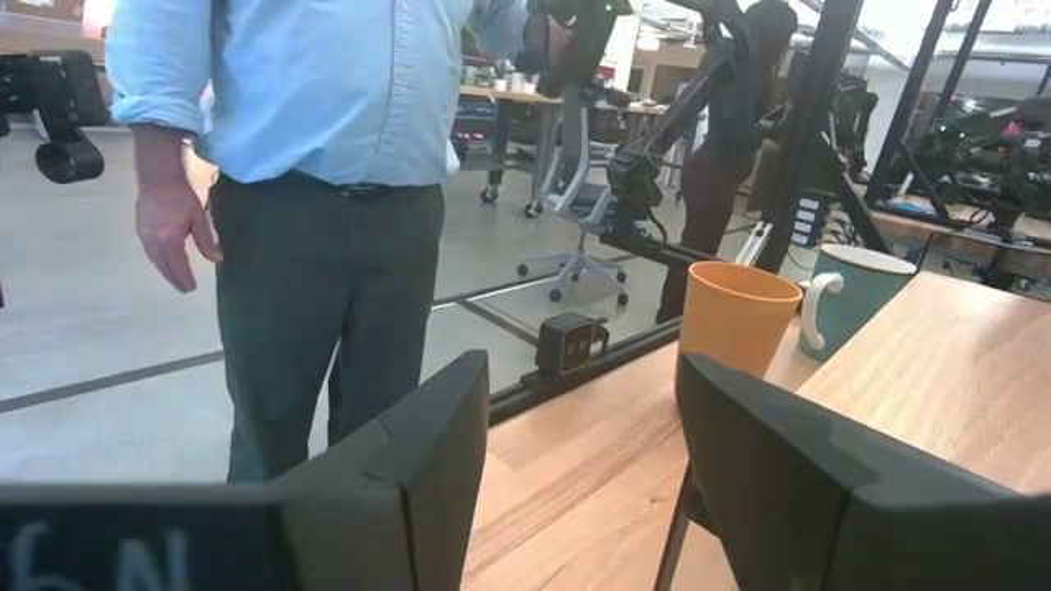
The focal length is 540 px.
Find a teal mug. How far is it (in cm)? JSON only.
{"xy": [859, 276], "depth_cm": 54.4}
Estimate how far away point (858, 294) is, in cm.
55.0
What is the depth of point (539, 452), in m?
0.381
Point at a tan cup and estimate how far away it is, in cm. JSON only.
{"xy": [743, 302], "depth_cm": 38.3}
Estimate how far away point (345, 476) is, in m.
0.061
